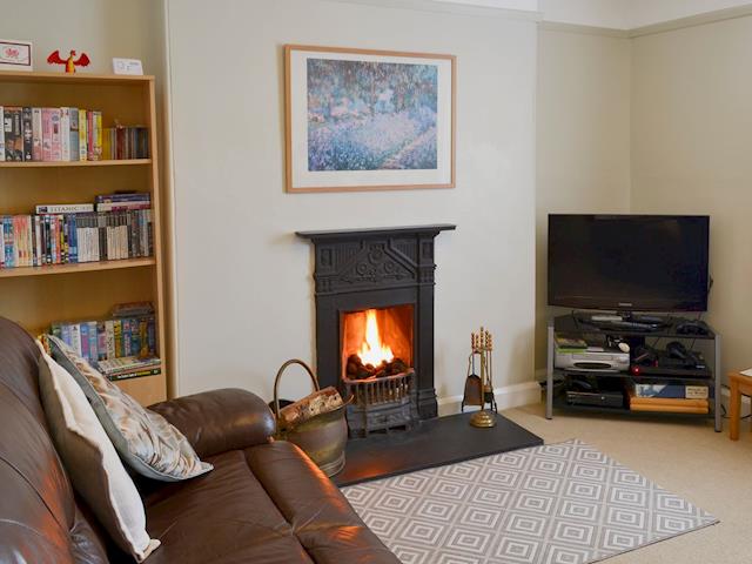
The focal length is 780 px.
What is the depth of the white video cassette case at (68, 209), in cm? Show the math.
Endpoints: (34, 210), (94, 208)
True size: about 26.8 cm
Apparent size = sqrt((94 - 34)^2 + (210 - 208)^2) = 60 px
Depth = focal length * true size / apparent size = 780 * 26.8 / 60 = 348.4 cm
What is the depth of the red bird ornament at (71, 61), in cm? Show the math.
Endpoints: (46, 60), (90, 60)
True size: about 19.2 cm
Apparent size = 90 - 46 = 44 px
Depth = focal length * true size / apparent size = 780 * 19.2 / 44 = 340.4 cm
